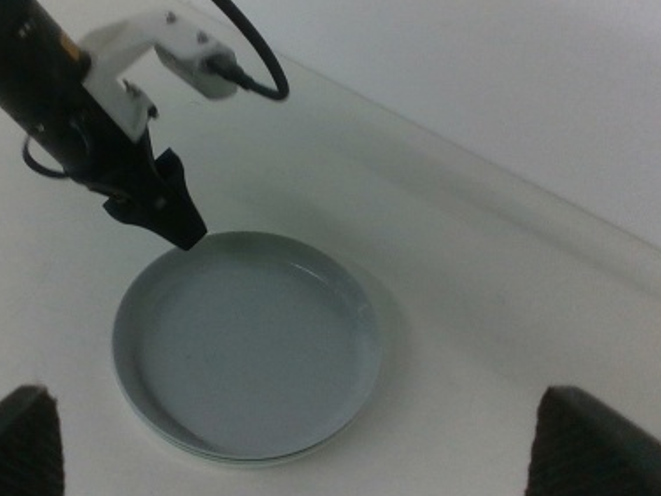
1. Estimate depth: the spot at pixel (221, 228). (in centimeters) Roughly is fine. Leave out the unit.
63
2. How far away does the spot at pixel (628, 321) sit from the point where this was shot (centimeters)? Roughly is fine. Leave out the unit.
62
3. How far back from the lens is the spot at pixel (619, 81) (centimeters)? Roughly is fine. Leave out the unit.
60
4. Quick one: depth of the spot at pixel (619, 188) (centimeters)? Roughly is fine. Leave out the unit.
66
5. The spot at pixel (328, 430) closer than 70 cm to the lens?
Yes
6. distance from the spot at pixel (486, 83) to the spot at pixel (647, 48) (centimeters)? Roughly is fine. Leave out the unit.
13
